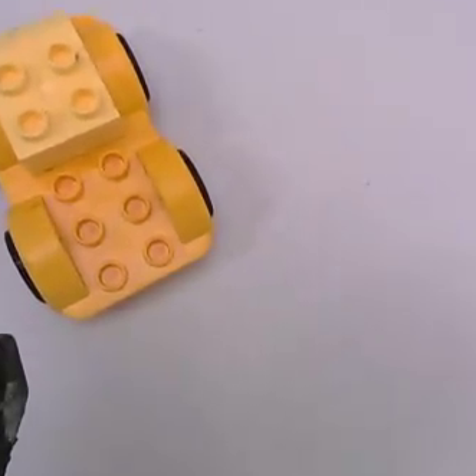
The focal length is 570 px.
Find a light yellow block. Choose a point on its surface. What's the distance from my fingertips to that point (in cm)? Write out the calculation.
Where the fingertips would meet: pixel (300, 364), depth: about 9.5 cm
Light yellow block: pixel (51, 99), depth: about 16.7 cm
Ahead = object depth - fingertip depth = 16.7 - 9.5 = 7.2 cm
Right of the fingertips: about -7.4 cm
Down from the fingertips: about -5.2 cm
Straight-line distance = sqrt(ahead^2 + right^2 + down^2) = sqrt(7.2^2 + (-7.4)^2 + (-5.2)^2) = 11.6 cm
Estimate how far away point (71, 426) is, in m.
0.180
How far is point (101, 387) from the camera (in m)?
0.185
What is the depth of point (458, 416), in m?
0.206
